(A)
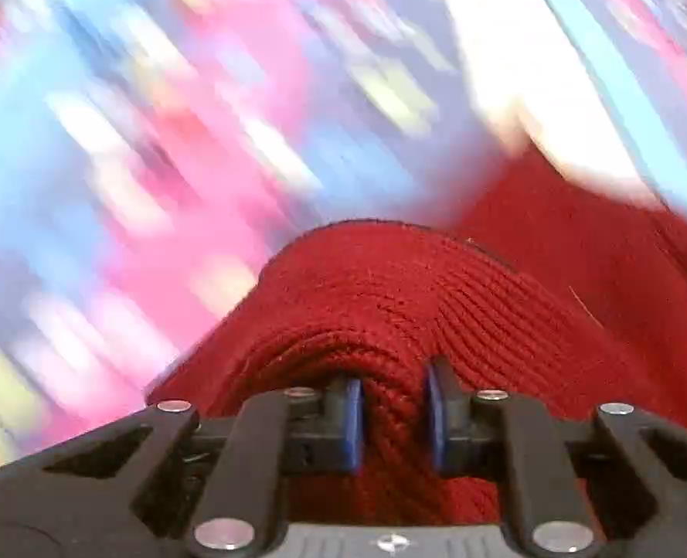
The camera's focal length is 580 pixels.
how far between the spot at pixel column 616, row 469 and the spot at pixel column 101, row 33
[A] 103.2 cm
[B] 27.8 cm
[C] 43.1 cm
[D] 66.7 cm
[D]
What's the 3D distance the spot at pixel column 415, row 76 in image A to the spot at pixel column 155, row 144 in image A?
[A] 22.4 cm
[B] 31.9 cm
[B]
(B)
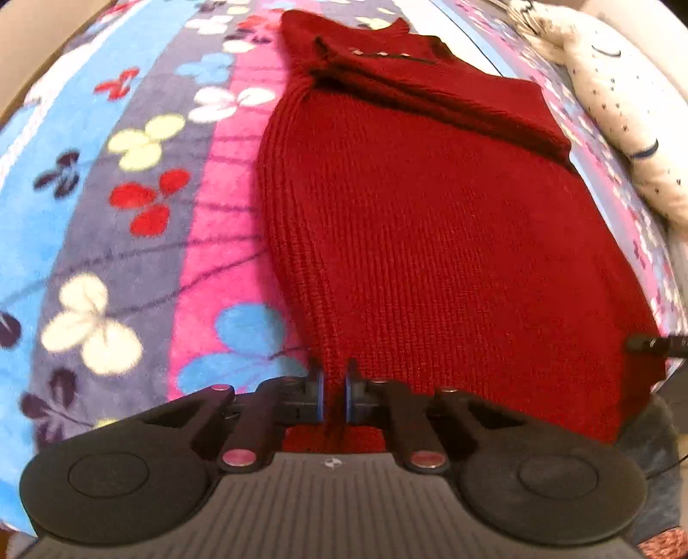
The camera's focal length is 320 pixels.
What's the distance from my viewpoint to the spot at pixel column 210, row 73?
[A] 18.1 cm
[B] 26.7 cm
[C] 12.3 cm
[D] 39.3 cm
[B]
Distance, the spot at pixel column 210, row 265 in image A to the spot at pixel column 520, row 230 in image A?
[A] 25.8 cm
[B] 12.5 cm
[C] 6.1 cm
[A]
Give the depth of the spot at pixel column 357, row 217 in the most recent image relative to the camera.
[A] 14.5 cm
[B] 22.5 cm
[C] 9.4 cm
[B]
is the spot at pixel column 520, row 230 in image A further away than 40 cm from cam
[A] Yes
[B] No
[A]
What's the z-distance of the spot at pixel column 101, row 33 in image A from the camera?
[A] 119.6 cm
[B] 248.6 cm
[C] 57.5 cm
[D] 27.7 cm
[C]
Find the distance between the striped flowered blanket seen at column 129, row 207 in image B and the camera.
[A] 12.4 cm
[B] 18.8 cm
[B]
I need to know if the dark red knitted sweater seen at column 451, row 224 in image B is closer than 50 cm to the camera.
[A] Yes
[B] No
[A]
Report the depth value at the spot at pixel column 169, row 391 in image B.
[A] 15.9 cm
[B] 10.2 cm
[A]
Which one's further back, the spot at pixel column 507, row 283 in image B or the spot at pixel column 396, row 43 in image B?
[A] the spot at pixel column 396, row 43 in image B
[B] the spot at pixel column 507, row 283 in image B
[A]
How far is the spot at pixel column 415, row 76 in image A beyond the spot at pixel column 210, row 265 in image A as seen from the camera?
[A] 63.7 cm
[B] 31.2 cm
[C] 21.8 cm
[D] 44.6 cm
[C]
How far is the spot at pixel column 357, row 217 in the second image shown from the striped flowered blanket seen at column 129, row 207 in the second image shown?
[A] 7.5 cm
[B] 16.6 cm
[B]
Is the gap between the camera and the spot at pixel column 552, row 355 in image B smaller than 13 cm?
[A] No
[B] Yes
[A]
